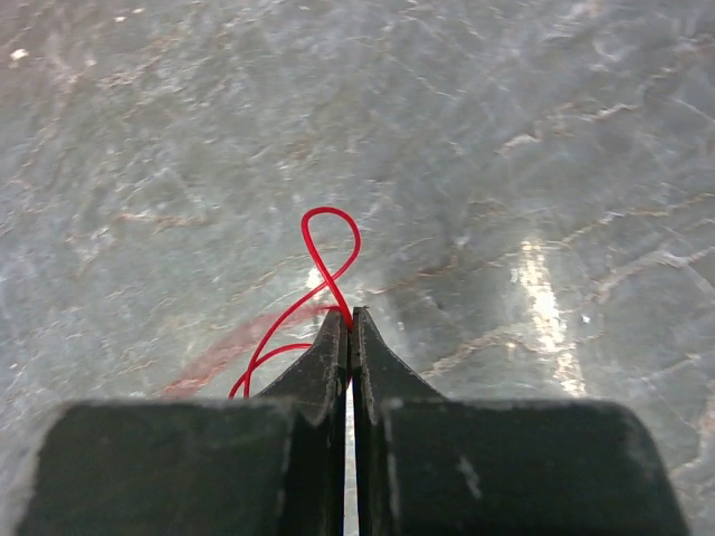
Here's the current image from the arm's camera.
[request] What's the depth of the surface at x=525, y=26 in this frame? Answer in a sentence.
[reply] Seen from the camera, the surface at x=525, y=26 lies at a depth of 0.159 meters.
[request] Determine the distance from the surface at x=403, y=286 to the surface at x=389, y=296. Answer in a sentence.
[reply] The actual distance between the surface at x=403, y=286 and the surface at x=389, y=296 is close to 0.007 meters.
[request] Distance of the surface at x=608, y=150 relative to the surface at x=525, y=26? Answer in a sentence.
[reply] The distance of the surface at x=525, y=26 from the surface at x=608, y=150 is about 0.055 meters.
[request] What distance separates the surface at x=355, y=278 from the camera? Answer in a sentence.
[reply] The surface at x=355, y=278 appears at a camera distance of 0.185 meters.
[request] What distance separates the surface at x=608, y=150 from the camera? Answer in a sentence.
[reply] Judging by eye, the surface at x=608, y=150 is 0.156 meters from the camera.
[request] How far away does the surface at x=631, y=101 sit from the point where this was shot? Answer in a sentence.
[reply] Looking through the camera, the surface at x=631, y=101 is about 0.153 meters away.
